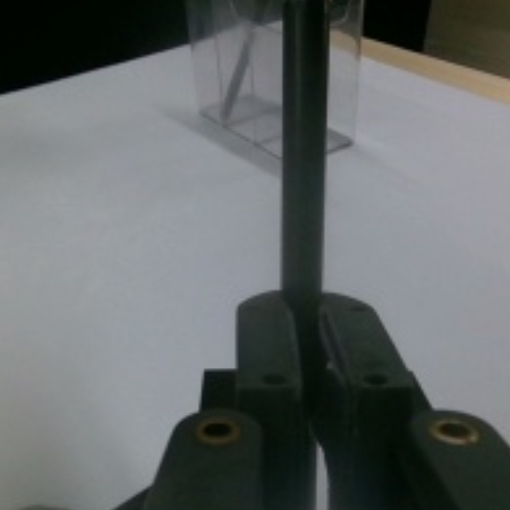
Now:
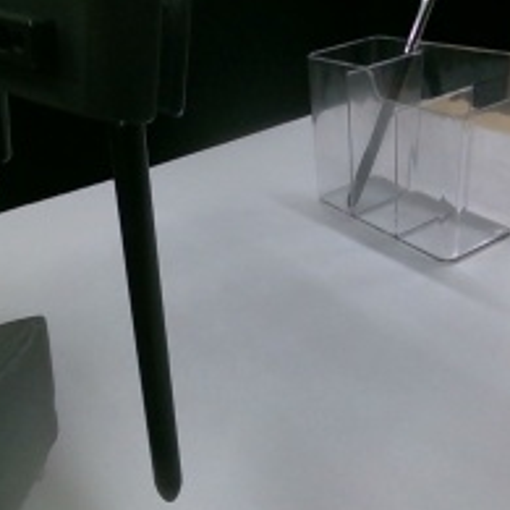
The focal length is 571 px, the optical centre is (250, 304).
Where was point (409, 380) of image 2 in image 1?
[238, 253]
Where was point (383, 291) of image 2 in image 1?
[235, 188]
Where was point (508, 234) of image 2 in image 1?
[350, 143]
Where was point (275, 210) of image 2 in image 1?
[160, 121]
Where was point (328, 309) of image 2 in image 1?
[186, 202]
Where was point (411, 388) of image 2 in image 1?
[239, 259]
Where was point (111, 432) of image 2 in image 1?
out of view
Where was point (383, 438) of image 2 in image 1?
[207, 293]
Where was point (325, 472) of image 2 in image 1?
[156, 316]
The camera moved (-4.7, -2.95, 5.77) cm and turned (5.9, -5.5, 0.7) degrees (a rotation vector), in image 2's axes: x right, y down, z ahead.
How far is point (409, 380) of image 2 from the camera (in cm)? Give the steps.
In image 1: (238, 253)
Lens distortion: small
With the camera's turn undone = (238, 253) rotated by (-5.9, 5.5, -0.7) degrees = (293, 312)
Shift in x = 293 - 409 = -116 px
Pixels from centre = 293 - 250 = 43 px
Depth = (focal length * move right - pixels from centre * move ahead) / shift = (571 * (-4.7) - 43 * 5.77) / (-116) = (-2683.7 - 248.11) / (-116) = -2931.81 / (-116) = 25.3 cm
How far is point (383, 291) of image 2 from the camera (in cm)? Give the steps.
In image 1: (235, 188)
Lens distortion: small
With the camera's turn undone = (235, 188) rotated by (-5.9, 5.5, -0.7) degrees = (289, 248)
Shift in x = 289 - 383 = -94 px
Pixels from centre = 289 - 250 = 39 px
Depth = (focal length * move right - pixels from centre * move ahead) / shift = (571 * (-4.7) - 39 * 5.77) / (-94) = (-2683.7 - 225.03) / (-94) = -2908.73 / (-94) = 30.9 cm
